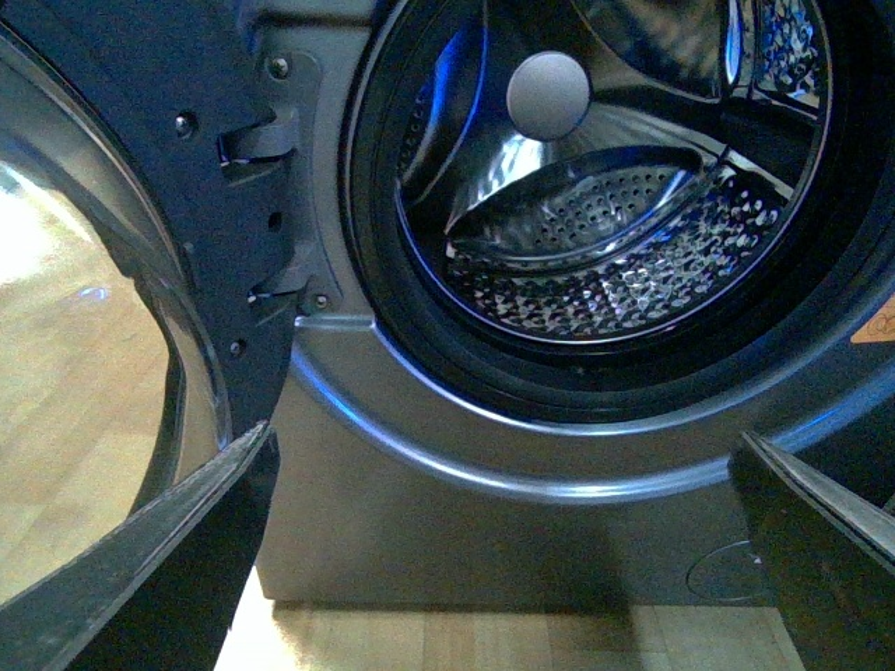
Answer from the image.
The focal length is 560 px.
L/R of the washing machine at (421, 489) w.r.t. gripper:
Left
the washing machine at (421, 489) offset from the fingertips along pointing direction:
11 inches
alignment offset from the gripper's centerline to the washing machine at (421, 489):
1 inch left; 11 inches down
